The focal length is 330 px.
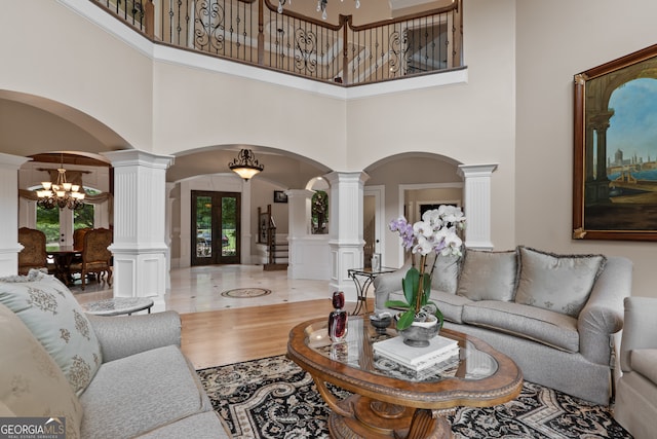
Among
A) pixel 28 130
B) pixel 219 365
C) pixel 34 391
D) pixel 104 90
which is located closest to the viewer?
pixel 34 391

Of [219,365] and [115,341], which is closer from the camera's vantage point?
[115,341]

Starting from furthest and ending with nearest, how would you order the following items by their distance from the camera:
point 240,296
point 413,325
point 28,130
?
point 240,296
point 28,130
point 413,325

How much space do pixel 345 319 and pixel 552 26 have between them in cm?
437

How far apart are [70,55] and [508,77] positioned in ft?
16.5

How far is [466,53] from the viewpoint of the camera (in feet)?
15.6

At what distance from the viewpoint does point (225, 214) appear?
35.8ft

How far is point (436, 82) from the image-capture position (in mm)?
4875

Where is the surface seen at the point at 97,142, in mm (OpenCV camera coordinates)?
(-3263, -1085, 4711)

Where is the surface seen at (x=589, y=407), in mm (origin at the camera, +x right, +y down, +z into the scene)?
(1696, 1220, 2170)

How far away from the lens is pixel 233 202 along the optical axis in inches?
434

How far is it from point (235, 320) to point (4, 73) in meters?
3.23

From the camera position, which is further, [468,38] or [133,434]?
[468,38]

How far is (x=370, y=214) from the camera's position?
9.97 metres

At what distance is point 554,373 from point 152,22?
17.7ft

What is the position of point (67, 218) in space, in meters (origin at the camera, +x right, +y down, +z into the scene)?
(-6.96, -0.03, 8.91)

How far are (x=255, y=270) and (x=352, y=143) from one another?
510 centimetres

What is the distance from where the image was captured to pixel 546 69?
4.05m

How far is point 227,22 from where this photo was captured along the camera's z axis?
7.35 meters

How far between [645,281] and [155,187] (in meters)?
5.17

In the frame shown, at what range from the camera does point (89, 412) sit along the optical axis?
1243mm

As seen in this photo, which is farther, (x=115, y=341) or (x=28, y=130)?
(x=28, y=130)

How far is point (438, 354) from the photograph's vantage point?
5.52ft
